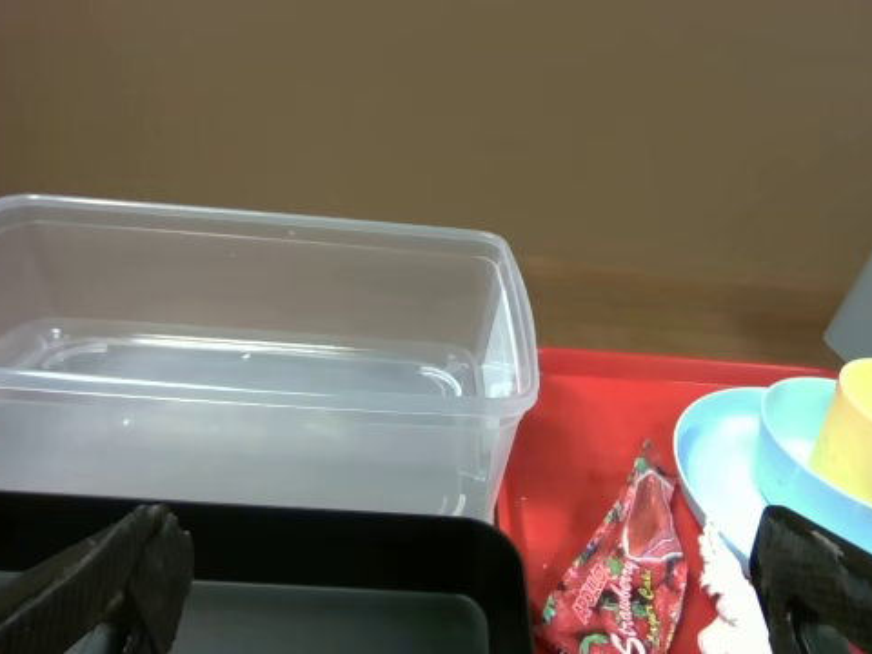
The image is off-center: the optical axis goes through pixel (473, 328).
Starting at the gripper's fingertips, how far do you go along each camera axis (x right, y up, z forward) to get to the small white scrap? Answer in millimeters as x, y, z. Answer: (125, -95, 171)
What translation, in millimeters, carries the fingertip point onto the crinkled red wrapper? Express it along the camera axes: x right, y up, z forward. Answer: (66, -92, 173)
